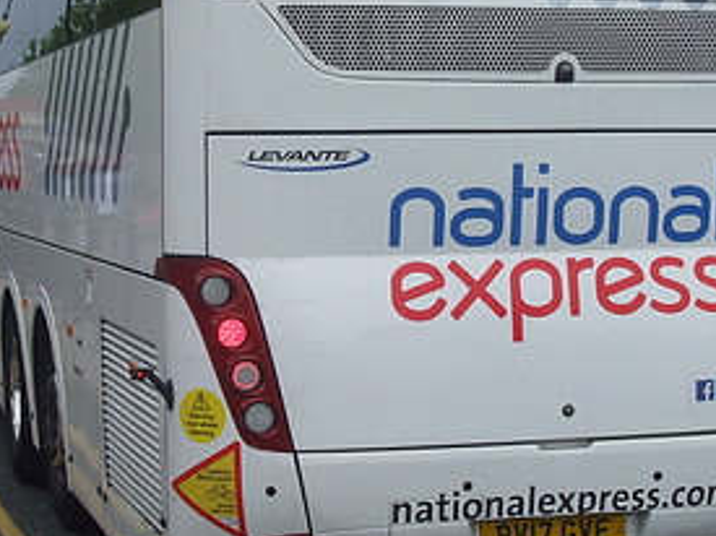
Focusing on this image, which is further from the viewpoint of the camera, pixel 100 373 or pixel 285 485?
pixel 100 373

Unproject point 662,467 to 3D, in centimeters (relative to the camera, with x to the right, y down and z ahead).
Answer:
(105, 69, 582)

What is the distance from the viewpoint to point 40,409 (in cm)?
859

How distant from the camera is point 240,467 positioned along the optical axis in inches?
214

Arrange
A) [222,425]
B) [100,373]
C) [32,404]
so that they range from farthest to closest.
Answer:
1. [32,404]
2. [100,373]
3. [222,425]

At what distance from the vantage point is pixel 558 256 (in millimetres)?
5767

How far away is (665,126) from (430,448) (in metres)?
1.42

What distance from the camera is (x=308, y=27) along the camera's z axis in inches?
217

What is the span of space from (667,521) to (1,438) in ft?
20.5

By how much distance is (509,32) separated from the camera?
18.7ft

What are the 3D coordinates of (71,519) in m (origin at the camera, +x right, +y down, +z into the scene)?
(-1.39, 1.21, 8.07)

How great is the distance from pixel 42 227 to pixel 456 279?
3.31 meters

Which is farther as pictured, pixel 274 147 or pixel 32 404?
pixel 32 404

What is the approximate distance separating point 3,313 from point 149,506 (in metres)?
4.32

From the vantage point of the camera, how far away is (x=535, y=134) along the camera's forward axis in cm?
576

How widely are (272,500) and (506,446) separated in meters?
0.83

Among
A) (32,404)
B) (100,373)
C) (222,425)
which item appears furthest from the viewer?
(32,404)

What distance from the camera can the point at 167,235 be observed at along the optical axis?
5512mm

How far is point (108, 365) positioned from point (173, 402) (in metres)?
1.12

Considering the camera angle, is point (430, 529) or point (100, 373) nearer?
point (430, 529)

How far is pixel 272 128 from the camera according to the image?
549 cm

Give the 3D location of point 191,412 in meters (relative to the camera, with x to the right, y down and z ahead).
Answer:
(-0.55, 0.47, 5.46)

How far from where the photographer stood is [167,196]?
217 inches
